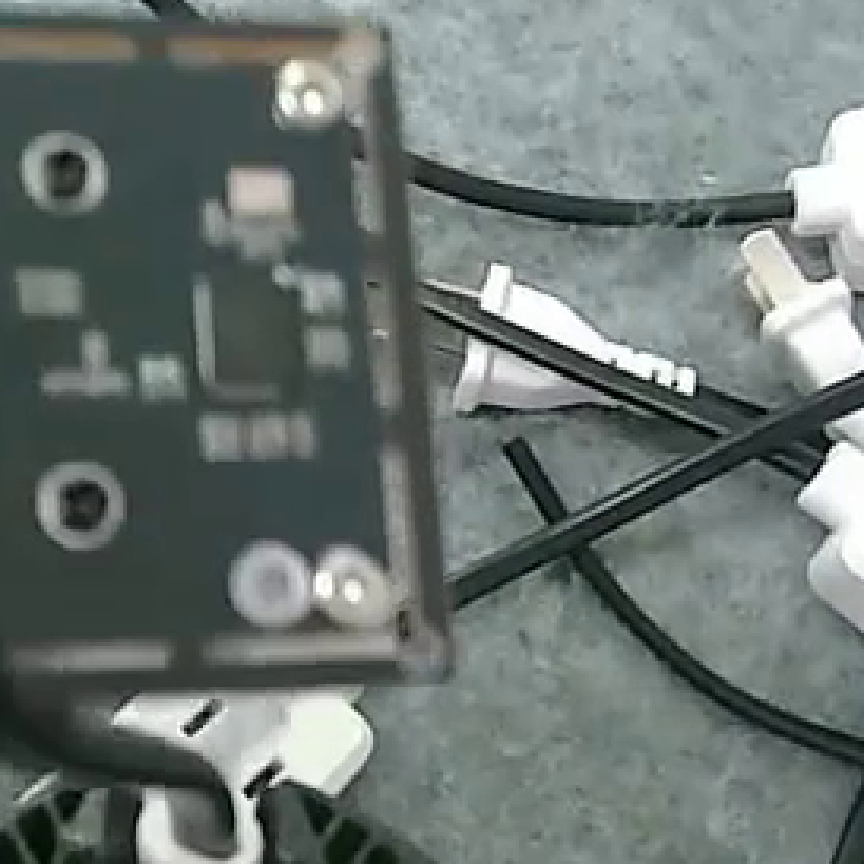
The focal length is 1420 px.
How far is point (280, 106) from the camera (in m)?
0.081
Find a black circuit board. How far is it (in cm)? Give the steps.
Pixel: (99, 261)
Edges: (64, 19), (126, 687)
Size in the image = sqrt((126 - 64)**2 + (687 - 19)**2) = 671 px
Physical size ~ 3.8 cm
Distance from the camera = focal length * physical size / size in the image = 1420 * 3.8 / 671 = 8.0 cm
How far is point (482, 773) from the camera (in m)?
0.220
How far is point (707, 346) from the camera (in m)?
0.250
